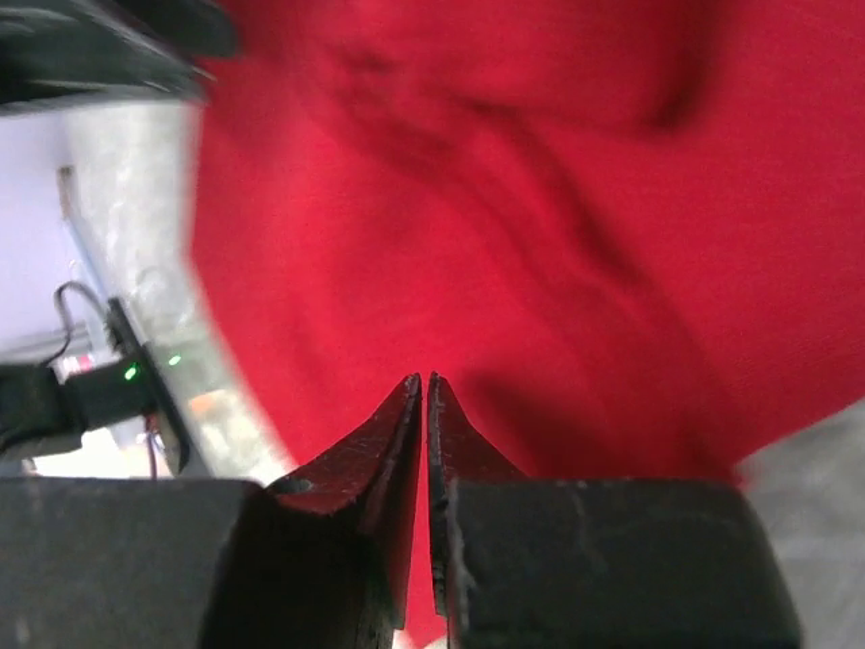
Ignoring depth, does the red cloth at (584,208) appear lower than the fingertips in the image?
No.
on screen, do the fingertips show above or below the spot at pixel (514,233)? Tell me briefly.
In the 2D image, the fingertips are below the spot at pixel (514,233).
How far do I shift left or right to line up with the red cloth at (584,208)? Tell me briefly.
Just about 3.7 centimetres to the right.
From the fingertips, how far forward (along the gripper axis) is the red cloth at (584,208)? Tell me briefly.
1.6 centimetres from the fingertips.
